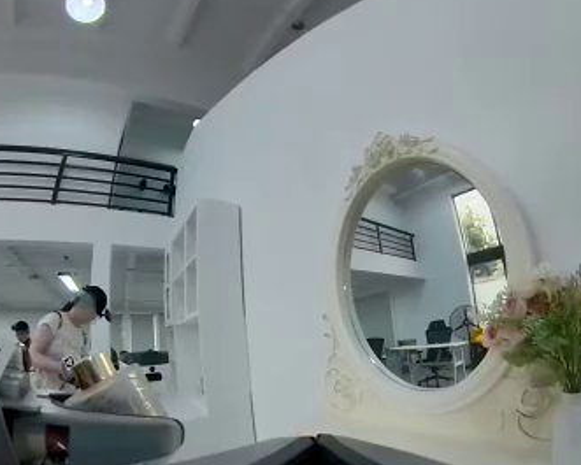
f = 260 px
From where the picture was taken, the spot at (151, 457) is about 0.12 m away.
The picture puts the spot at (139, 93) at a depth of 3.94 m.
Going straight from the spot at (225, 400) to the spot at (250, 164) covers 1.29 m.
Seen from the camera, the spot at (250, 164) lies at a depth of 1.58 m.
The difference in camera distance, the spot at (176, 167) minus the spot at (495, 107), is 3.60 m.
The distance from the camera to the spot at (106, 132) is 3.72 m.
Going straight from the spot at (495, 107) to the spot at (151, 457) covers 0.79 m.
Measured from the camera, the spot at (225, 400) is 1.10 m away.
